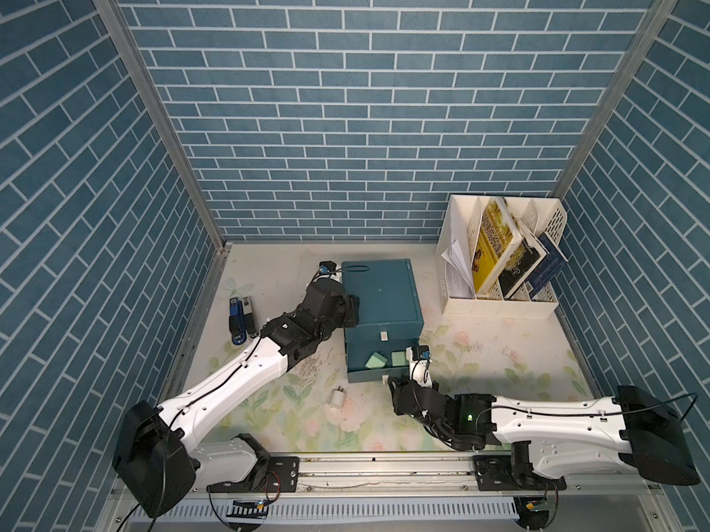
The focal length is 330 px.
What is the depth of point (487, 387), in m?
0.887
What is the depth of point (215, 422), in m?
0.459
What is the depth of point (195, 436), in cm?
42.5
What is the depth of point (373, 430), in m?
0.818
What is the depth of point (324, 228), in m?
1.233
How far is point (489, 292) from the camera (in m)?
1.071
